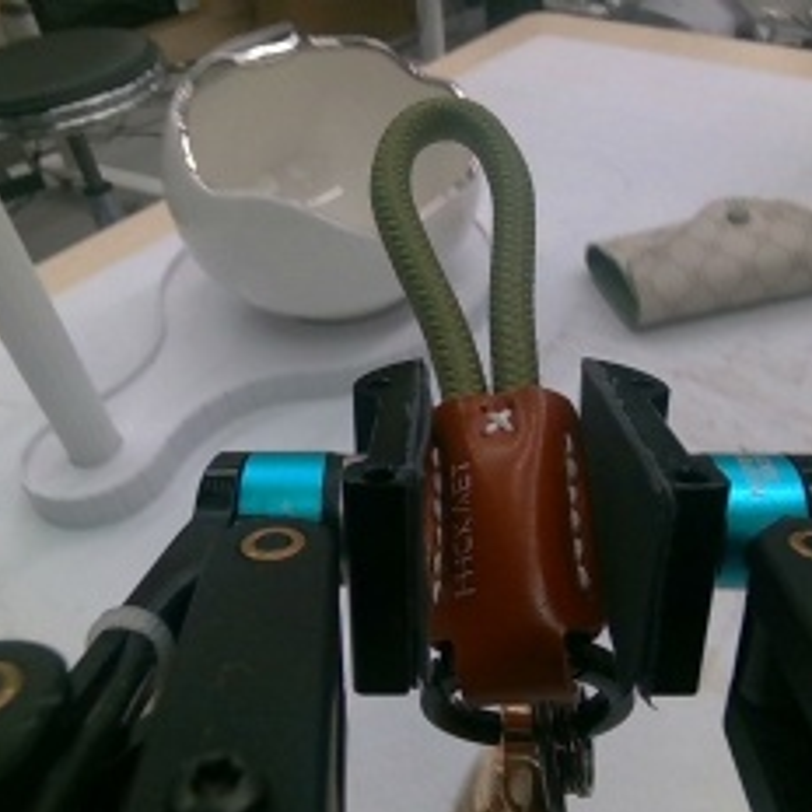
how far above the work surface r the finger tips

13.2 cm

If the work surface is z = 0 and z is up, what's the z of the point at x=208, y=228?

7.6 cm

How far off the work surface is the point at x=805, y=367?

0.0 cm

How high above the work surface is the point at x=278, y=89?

9.9 cm

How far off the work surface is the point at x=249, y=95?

10.1 cm

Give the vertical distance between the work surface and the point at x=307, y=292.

4.6 cm

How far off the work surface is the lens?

21.3 cm

